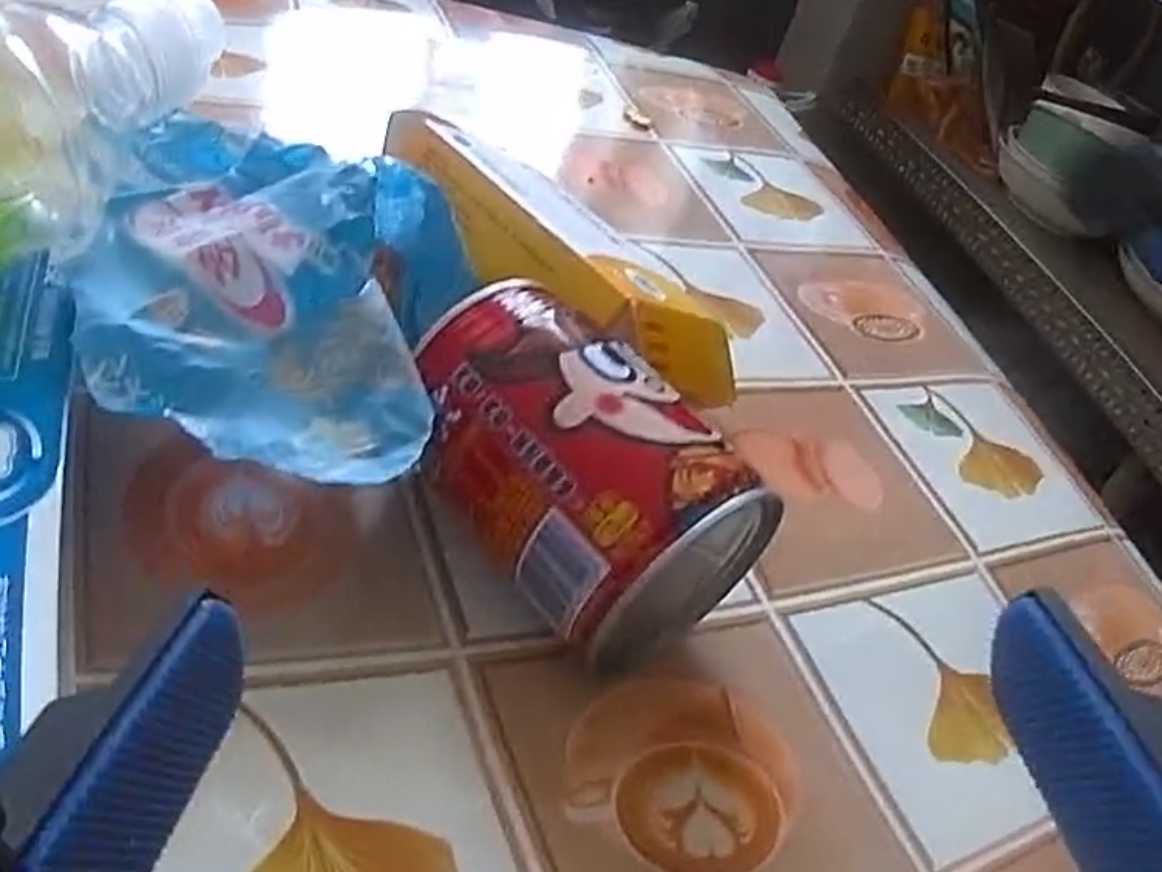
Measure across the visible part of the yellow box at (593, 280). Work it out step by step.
Actual size ~ 14.5 cm
Endpoints: (386, 148), (736, 371)
Size in the image = sqrt((736 - 386)**2 + (371 - 148)**2) = 415 px
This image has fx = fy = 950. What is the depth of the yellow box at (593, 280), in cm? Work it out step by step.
Distance = focal length * actual size / size in the image = 950 * 14.5 / 415 = 33.2 cm
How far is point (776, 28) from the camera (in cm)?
145.8
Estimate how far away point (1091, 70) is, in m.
1.081
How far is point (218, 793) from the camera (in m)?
0.182
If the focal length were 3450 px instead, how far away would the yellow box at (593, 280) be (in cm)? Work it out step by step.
Distance = focal length * actual size / size in the image = 3450 * 14.5 / 415 = 120.5 cm
